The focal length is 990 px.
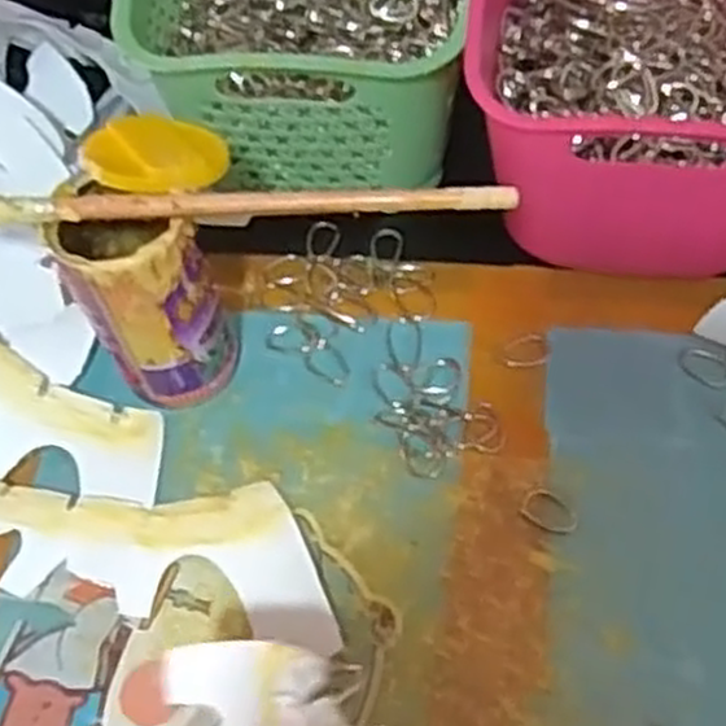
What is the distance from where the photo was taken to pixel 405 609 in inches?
18.32

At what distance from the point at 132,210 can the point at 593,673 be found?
29.3 cm

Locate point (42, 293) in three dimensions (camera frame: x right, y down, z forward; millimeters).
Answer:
(-176, -37, 565)

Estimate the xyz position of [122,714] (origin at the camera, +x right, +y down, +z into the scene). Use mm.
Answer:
(-108, 160, 450)

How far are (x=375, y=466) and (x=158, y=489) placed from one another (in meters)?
0.111

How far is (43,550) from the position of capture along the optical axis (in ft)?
1.622

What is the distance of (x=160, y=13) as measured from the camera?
60.1cm

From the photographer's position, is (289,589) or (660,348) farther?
(660,348)

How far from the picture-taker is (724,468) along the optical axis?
483 mm

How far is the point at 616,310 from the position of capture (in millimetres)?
544

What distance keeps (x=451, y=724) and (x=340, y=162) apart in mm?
303

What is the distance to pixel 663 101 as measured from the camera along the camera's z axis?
0.545 m

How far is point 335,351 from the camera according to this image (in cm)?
55.2

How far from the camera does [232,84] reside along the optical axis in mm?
584

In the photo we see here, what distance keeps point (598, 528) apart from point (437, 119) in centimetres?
24.5

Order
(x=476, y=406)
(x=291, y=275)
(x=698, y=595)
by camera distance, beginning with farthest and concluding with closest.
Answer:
(x=291, y=275) > (x=476, y=406) > (x=698, y=595)

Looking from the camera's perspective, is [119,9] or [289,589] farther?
[119,9]

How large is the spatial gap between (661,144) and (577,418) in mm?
161

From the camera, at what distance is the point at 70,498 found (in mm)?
515

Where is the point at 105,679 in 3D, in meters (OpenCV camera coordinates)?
(-0.118, 0.148, 0.461)

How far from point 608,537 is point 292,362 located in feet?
0.644

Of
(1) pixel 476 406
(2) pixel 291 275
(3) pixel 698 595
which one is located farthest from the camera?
(2) pixel 291 275

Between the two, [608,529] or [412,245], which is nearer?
[608,529]
